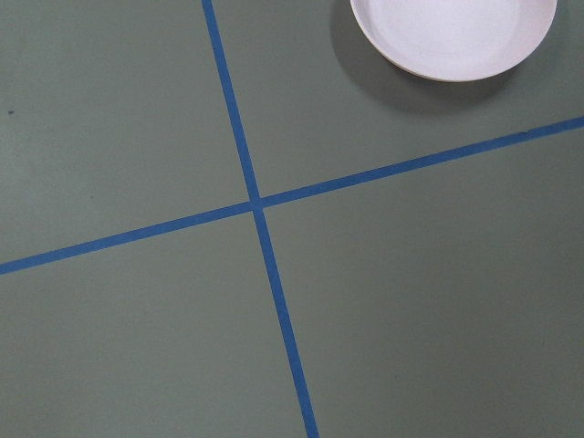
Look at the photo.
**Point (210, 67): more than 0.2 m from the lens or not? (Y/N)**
Y

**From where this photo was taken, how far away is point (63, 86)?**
Somewhere near 42.1 cm.

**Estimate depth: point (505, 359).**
It's 37.8 cm away.

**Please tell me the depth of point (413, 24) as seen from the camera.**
Roughly 41.7 cm.

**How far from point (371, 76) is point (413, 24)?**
Roughly 6.7 cm in a straight line.

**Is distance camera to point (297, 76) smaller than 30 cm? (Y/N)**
N

